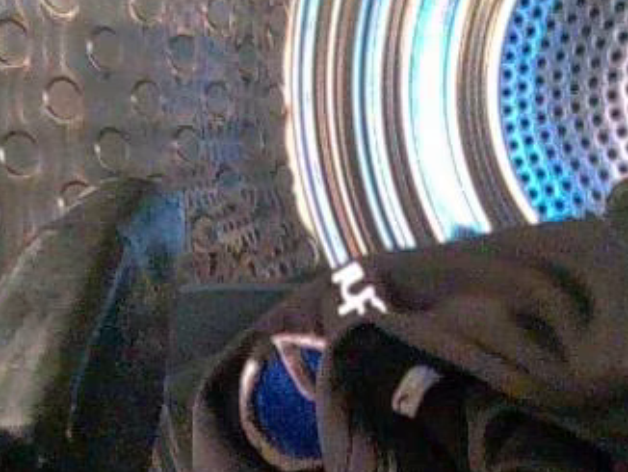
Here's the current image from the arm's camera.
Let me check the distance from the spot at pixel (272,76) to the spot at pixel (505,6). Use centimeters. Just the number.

17.4

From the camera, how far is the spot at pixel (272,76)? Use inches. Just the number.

21.3

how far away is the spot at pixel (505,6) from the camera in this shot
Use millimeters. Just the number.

559

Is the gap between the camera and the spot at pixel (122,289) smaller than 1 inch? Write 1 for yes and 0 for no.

0

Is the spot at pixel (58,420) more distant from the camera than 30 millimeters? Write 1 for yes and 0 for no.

1

